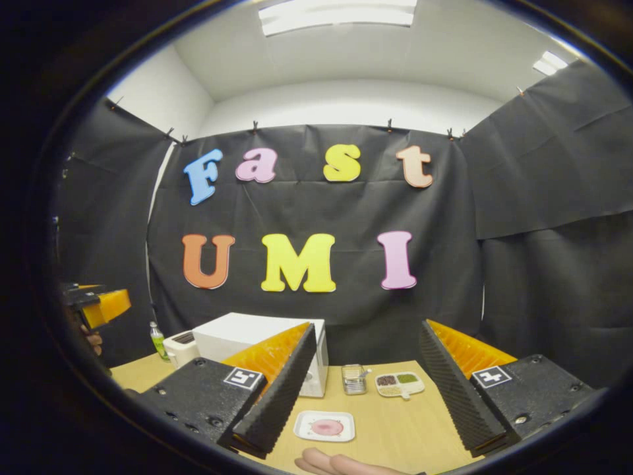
Of the spot at pixel (465, 173) and the spot at pixel (521, 268), the one sitting further away is the spot at pixel (465, 173).
The estimated distance from the spot at pixel (465, 173) to the divided dish near (400, 384) is 48.4 inches.
Ranking the small metal container near (353, 379) and the spot at pixel (303, 266) by depth, the farther comes out as the spot at pixel (303, 266).
From the lens, the spot at pixel (411, 136) is about 42.2 inches away.
